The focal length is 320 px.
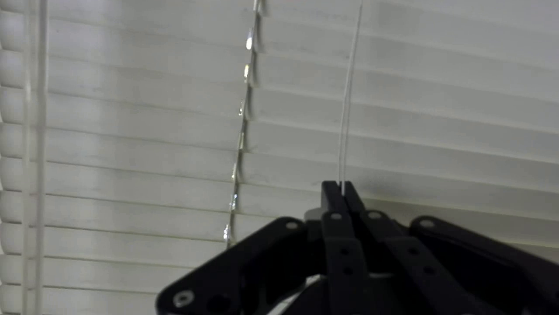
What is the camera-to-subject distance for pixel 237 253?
10.3 cm

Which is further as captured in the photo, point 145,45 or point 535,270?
point 145,45

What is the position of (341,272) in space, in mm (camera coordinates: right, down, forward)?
(16, 31, 88)

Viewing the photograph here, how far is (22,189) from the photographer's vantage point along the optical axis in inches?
7.07

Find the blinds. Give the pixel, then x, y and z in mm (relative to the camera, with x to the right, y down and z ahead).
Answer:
[143, 166], at (-79, 4, 183)

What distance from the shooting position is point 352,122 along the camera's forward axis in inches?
7.51

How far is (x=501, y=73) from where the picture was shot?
193 millimetres

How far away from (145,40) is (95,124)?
0.053 meters

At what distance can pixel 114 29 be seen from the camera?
0.169 meters

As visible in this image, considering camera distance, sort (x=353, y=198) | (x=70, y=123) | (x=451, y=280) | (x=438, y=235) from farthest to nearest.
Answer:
(x=70, y=123)
(x=353, y=198)
(x=438, y=235)
(x=451, y=280)

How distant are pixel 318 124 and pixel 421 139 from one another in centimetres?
6.5

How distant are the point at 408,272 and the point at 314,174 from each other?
111mm

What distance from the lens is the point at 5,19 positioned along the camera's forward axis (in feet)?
0.532

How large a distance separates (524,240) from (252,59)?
8.51 inches

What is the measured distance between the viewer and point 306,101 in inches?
7.32

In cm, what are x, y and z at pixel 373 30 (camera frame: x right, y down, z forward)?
(5.2, -7.4, 18.2)

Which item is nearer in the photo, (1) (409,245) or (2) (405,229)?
(1) (409,245)

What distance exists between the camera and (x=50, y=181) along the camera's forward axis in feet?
0.591
